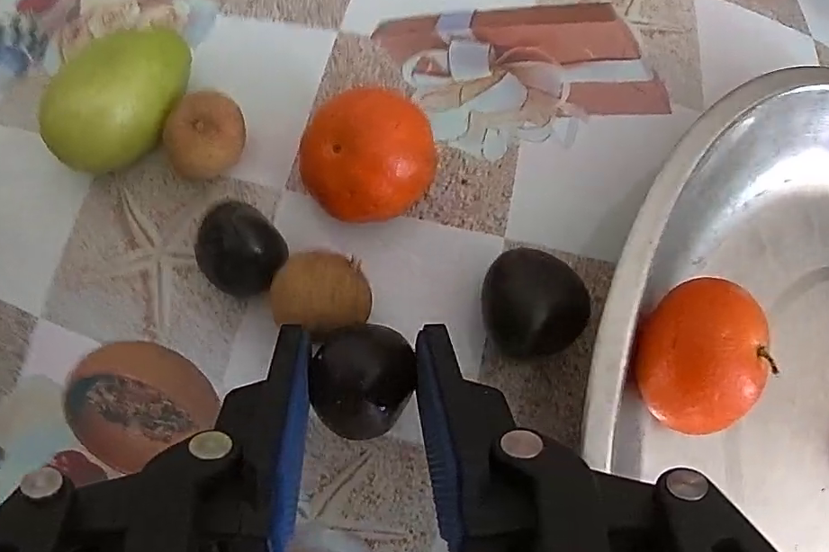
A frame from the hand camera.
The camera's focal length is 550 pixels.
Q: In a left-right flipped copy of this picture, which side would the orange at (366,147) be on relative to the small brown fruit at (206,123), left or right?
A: Left
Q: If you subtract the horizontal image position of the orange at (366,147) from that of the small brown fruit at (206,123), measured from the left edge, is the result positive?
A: No
